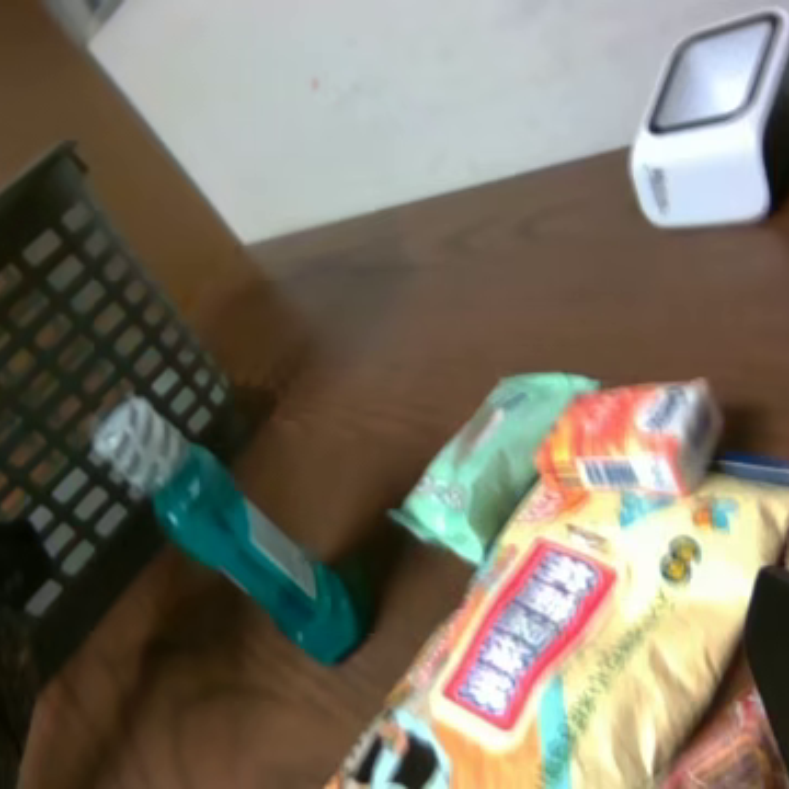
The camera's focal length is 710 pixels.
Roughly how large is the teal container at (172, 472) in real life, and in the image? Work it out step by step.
Real size ≈ 17.4 cm
Edge pixels: (108, 417), (351, 648)
Size in pixels = √((351 − 108)² + (648 − 417)²) = 335 px
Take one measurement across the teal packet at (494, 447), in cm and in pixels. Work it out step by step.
Real size ≈ 11.7 cm
Edge pixels: (432, 542), (544, 373)
Size in pixels = √((544 − 432)² + (542 − 373)²) = 203 px
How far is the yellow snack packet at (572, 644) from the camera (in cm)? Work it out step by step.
Real size ≈ 10.3 cm
Edge pixels: (475, 578), (690, 726)
Size in pixels = √((690 − 475)² + (726 − 578)²) = 261 px
Distance from the camera = focal length × real size / size in pixels = 710 × 10.3 / 261 = 28.0 cm
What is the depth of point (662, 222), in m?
0.49
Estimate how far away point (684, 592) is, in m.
0.27
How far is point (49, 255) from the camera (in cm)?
48.5
